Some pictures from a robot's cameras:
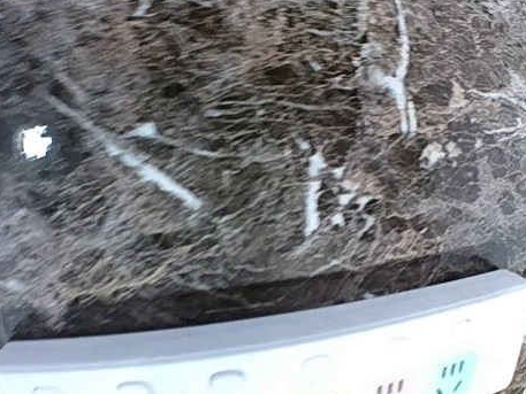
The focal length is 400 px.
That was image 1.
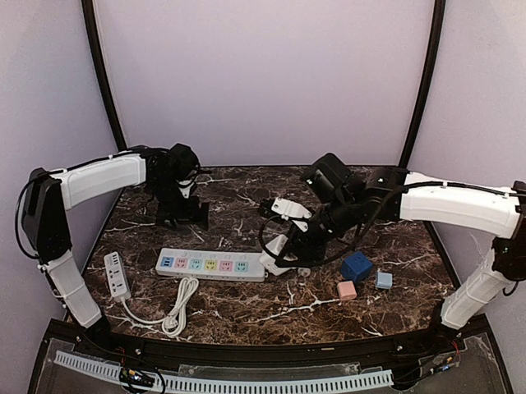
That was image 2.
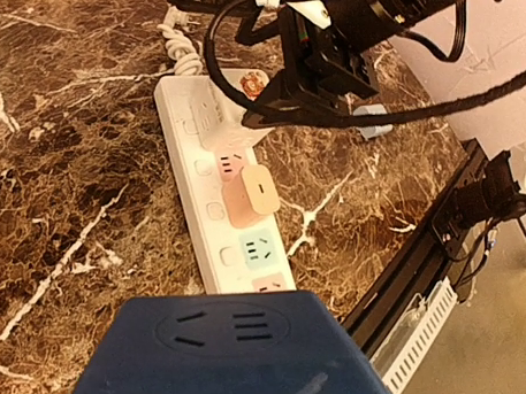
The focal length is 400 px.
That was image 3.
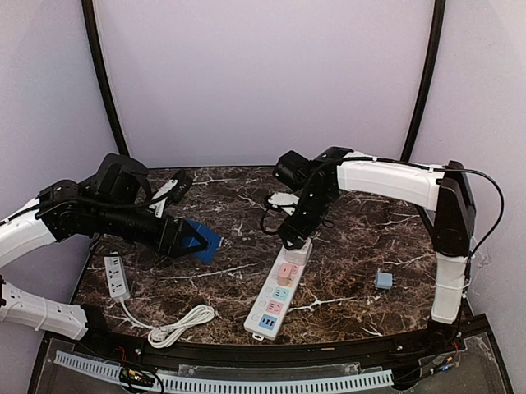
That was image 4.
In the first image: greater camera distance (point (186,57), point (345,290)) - Point (345,290)
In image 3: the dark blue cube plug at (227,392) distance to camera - 6.0 cm
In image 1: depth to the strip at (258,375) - 16.3 cm
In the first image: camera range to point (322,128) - 18.1 cm
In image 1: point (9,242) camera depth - 15.7 cm
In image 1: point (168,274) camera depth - 17.7 cm
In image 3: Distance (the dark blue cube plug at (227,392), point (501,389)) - 68.0 cm
